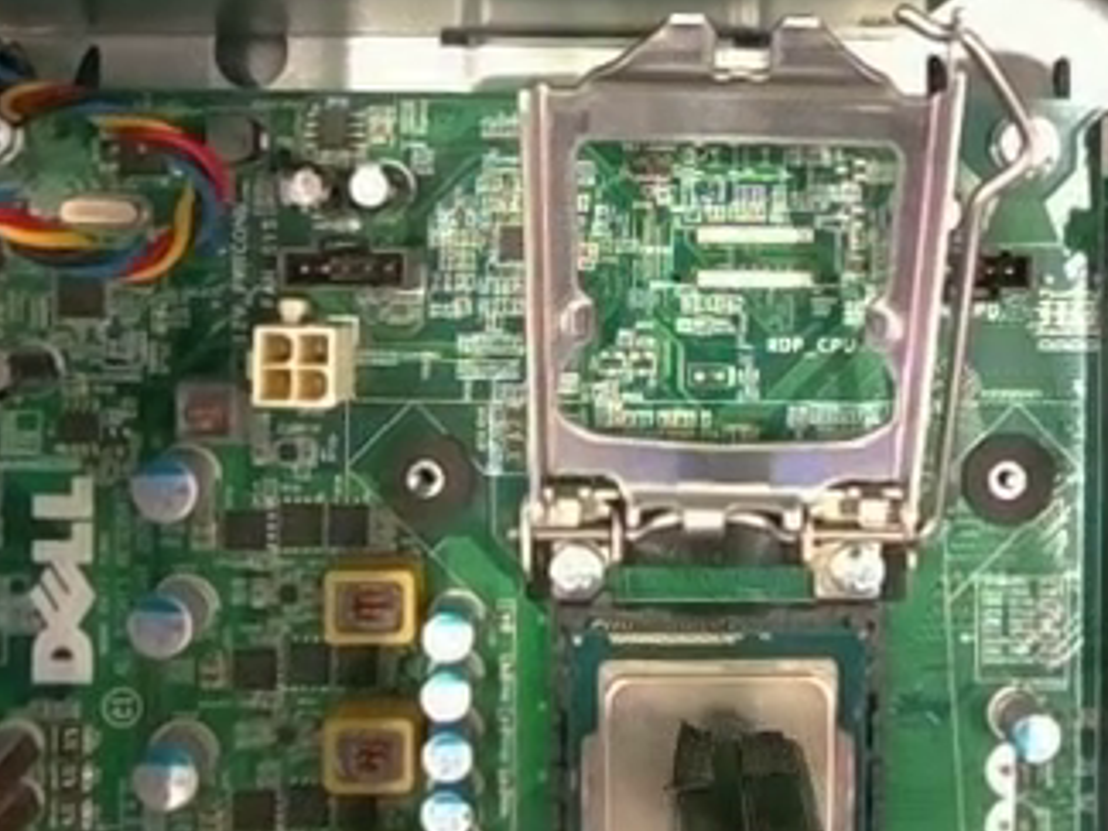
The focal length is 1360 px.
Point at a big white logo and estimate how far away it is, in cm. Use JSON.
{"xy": [63, 658], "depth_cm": 17.4}
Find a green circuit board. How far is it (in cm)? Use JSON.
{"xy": [733, 261], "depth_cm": 17.7}
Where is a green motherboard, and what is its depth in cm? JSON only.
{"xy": [268, 658], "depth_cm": 17.4}
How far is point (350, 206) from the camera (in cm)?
17.1
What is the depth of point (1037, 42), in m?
0.19
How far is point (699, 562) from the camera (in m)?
0.17
